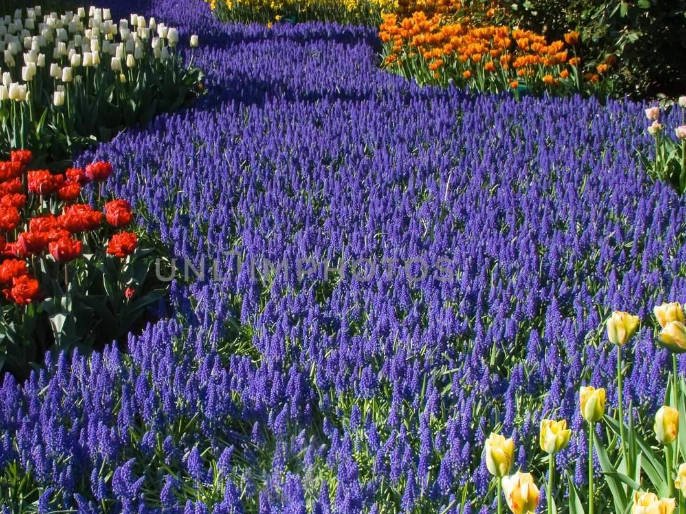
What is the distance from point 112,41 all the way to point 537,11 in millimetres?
3460

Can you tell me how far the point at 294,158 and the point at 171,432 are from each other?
2.49 metres

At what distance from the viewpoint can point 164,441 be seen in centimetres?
236

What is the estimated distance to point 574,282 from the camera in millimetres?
3341

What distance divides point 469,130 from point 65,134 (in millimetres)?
2254

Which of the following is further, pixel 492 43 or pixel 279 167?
pixel 492 43

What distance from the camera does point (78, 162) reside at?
4.96 metres

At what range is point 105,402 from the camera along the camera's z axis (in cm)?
256

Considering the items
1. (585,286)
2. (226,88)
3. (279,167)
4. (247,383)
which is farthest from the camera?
(226,88)

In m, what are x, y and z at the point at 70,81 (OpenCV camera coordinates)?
(-1.61, -1.04, 5.61)

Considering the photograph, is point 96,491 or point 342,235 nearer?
point 96,491

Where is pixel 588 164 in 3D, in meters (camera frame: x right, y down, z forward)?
(1.22, -0.46, 4.83)

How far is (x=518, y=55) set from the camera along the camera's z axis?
7045mm

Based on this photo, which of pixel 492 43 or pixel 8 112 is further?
pixel 492 43

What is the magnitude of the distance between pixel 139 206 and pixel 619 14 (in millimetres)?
4248

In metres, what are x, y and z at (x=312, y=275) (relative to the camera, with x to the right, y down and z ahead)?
(-0.11, 0.07, 3.40)

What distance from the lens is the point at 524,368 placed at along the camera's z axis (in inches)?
106

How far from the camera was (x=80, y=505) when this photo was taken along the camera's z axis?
2.04 metres

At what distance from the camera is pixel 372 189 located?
431 cm

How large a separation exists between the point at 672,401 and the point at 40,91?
4.36 metres

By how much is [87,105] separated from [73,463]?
363 cm

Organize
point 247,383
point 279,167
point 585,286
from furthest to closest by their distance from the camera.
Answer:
point 279,167 > point 585,286 > point 247,383

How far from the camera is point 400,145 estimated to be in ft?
16.5
